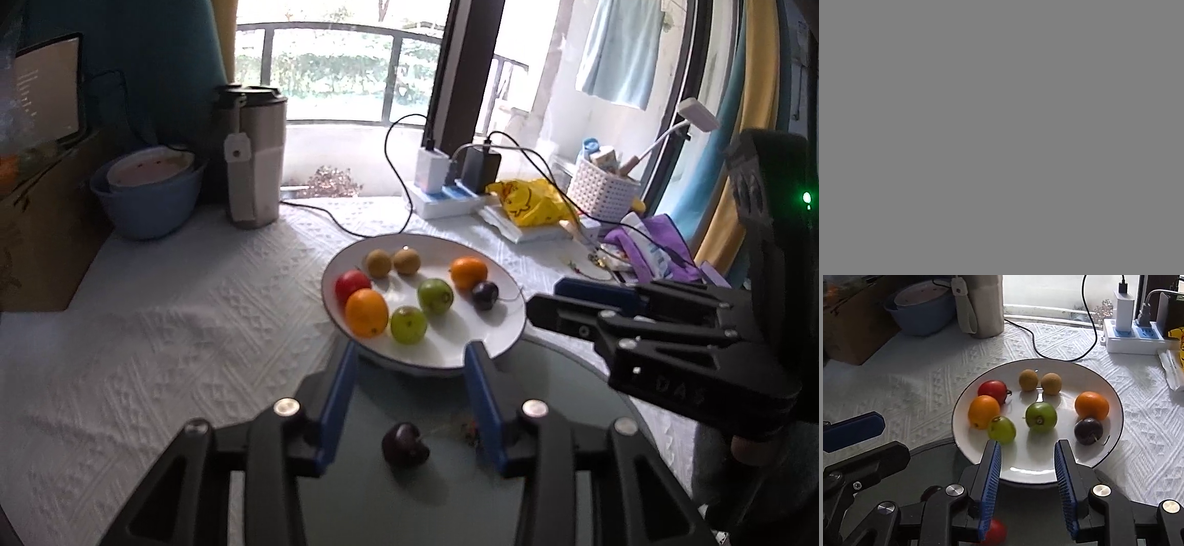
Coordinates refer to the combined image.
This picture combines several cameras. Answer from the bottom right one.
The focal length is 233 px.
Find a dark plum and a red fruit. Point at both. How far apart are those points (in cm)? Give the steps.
Dark plum: at (1088, 430), depth ≈ 21.2 cm
Red fruit: at (992, 390), depth ≈ 26.3 cm
Gap across the image ≈ 10.5 cm
Depth gap = 26.3 - 21.2 = 5.1 cm
Distance = √(gap across the image² + depth gap²) = √(10.5² + 5.1²) = 11.7 cm
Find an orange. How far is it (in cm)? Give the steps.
Pixel: (984, 411)
Edge pixels: (970, 424), (994, 399)
Apparent span = √((994 - 970)² + (424 - 399)²) = 35 px
Actual span ≈ 3.8 cm
Depth = focal length · actual span / apparent span = 233 · 3.8 / 35 = 25.3 cm
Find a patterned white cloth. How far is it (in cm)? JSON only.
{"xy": [940, 384], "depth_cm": 32.7}
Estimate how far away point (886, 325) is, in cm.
42.9
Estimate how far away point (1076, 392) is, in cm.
27.9
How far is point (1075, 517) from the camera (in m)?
0.071
